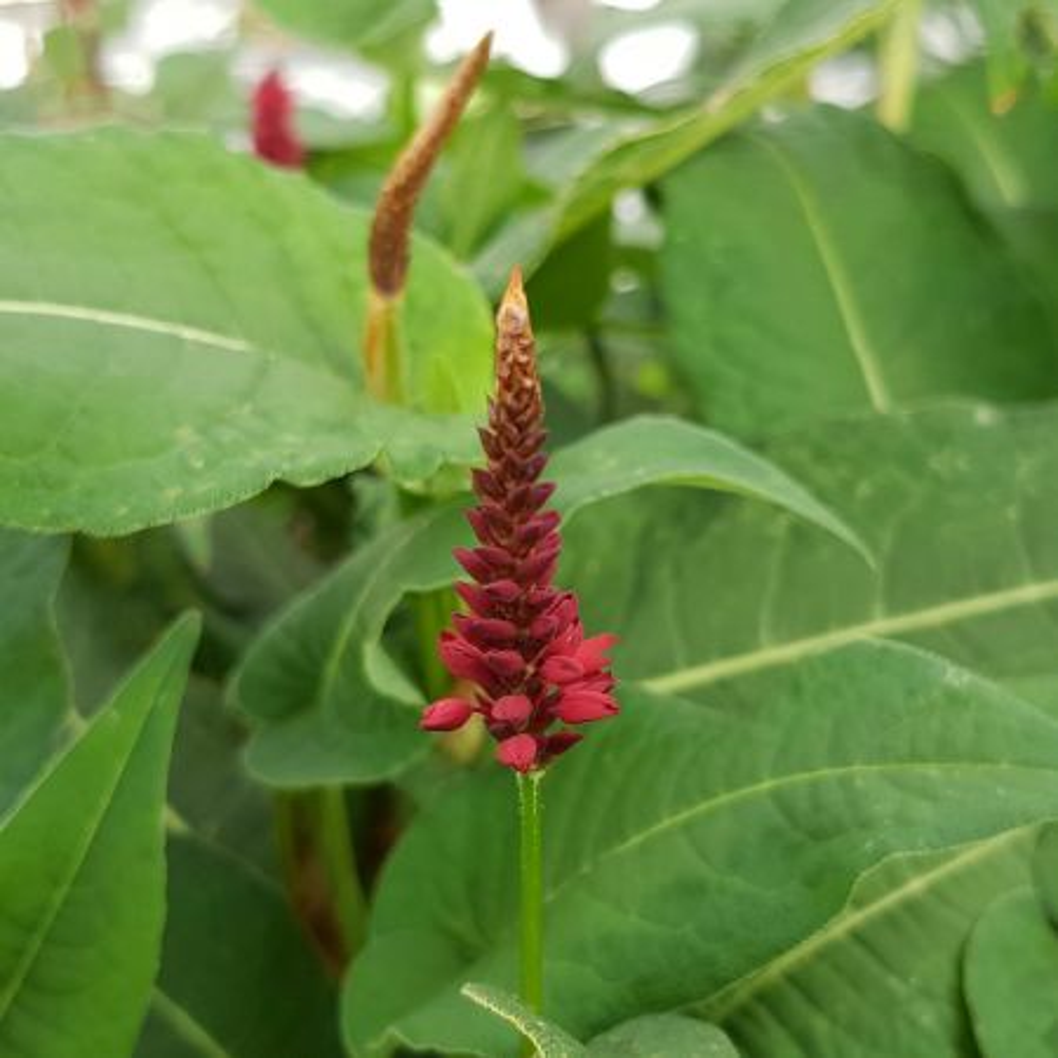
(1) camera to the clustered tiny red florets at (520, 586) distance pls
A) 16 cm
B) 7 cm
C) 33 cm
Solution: C)
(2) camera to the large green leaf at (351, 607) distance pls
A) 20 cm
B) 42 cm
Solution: B)
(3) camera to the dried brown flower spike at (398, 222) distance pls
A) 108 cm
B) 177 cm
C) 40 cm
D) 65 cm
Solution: C)
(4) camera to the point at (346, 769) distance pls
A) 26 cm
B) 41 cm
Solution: B)
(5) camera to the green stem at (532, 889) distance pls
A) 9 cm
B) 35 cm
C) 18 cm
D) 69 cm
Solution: B)
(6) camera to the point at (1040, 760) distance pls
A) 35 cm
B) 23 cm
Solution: A)
